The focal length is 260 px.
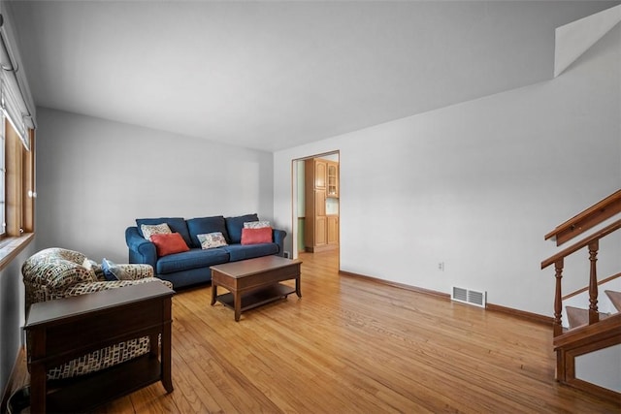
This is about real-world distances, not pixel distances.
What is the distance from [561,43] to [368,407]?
9.89 ft

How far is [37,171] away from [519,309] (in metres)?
5.80

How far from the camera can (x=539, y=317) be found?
100 inches

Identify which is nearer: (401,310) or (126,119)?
(401,310)

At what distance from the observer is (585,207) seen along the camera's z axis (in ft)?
7.66

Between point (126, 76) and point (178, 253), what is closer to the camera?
point (126, 76)

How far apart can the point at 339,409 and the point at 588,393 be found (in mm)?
1560

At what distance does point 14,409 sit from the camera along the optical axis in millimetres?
1353

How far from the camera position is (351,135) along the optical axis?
4195mm

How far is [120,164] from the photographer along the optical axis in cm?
378

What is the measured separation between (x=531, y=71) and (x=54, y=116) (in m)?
5.40

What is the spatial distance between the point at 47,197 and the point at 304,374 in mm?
3817

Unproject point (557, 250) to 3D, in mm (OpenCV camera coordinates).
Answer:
(2361, 418, 2441)

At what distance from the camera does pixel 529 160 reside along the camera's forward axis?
103 inches

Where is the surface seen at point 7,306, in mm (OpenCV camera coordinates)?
(-1914, 631, 1611)

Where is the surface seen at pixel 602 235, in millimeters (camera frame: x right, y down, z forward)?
(1816, 175, 1590)

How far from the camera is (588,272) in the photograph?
91.3 inches

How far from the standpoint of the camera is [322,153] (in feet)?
15.4

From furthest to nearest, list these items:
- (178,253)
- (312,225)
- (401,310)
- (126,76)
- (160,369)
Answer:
(312,225)
(178,253)
(401,310)
(126,76)
(160,369)

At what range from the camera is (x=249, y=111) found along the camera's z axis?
10.9 feet

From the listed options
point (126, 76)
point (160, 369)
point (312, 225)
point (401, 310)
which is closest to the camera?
point (160, 369)

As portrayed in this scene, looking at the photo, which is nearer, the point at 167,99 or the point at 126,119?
the point at 167,99

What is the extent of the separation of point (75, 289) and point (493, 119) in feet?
12.9
